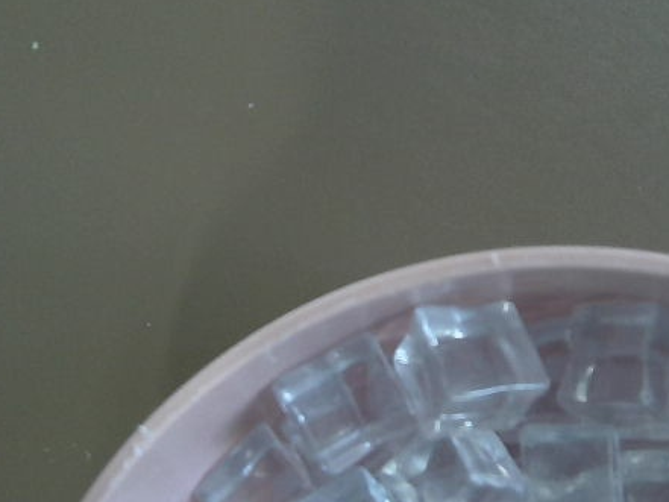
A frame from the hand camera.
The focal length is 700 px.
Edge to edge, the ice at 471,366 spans 3.0 cm.
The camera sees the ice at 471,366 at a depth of 14.7 cm.
